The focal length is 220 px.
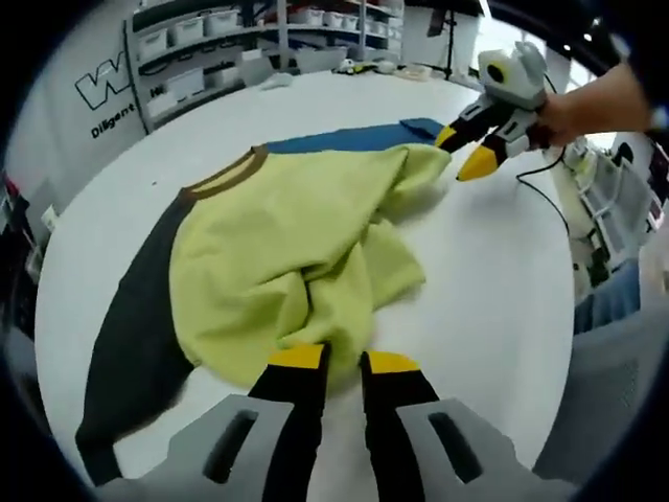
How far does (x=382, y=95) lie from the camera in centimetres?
54.5

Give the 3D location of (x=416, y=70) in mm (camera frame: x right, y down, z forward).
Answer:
(534, -1234, 1083)

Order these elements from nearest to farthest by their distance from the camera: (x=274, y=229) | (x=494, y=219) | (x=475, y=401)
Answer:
1. (x=475, y=401)
2. (x=274, y=229)
3. (x=494, y=219)

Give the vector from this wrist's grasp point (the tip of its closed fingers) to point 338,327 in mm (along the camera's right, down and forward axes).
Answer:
(2, -6, -2)

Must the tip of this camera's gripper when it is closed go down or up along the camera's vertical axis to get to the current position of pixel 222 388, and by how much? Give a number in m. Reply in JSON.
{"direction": "down", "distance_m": 0.042}

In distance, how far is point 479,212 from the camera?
215 millimetres

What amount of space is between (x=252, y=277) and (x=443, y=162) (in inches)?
8.36

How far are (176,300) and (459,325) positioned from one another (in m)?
0.225

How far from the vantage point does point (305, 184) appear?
0.206 m

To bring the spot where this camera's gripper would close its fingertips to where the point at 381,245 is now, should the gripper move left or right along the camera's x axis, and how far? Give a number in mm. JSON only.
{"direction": "right", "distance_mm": 34}

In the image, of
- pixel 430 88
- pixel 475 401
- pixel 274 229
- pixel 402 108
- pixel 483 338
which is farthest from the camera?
pixel 430 88

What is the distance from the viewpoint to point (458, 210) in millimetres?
216

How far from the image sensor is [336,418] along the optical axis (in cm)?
10.5

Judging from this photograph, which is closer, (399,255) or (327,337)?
(327,337)

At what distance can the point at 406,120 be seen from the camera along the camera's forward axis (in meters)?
0.381

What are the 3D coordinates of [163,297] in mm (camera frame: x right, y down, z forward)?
(-152, 41, 145)

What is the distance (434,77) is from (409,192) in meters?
1.772

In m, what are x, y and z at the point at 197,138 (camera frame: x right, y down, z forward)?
(-0.319, -0.251, 0.378)

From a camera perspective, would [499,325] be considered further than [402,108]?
No

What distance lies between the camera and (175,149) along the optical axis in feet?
1.176

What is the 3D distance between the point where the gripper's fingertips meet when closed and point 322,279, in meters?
0.041

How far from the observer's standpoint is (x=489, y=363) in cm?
11.9

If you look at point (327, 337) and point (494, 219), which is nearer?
point (327, 337)

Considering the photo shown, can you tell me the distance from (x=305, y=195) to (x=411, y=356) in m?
0.157

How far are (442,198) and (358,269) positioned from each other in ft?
0.492

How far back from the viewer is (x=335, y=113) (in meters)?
0.408

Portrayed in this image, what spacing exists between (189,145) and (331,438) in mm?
524
